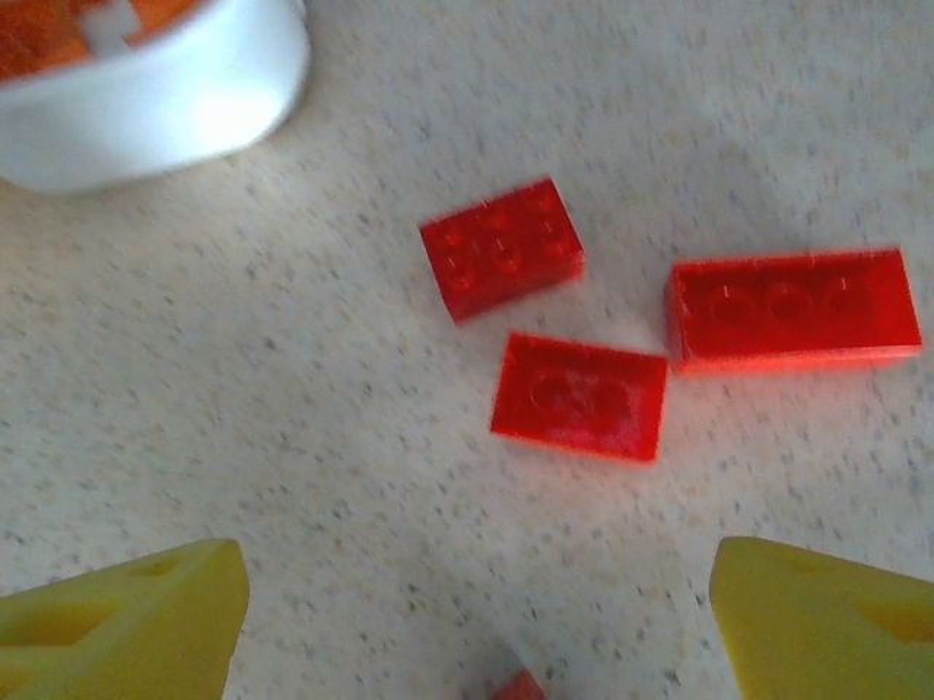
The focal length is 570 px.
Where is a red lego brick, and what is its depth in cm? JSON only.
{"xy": [511, 247], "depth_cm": 18.3}
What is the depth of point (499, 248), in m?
0.183
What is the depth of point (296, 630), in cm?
18.2
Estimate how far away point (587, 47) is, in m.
0.225
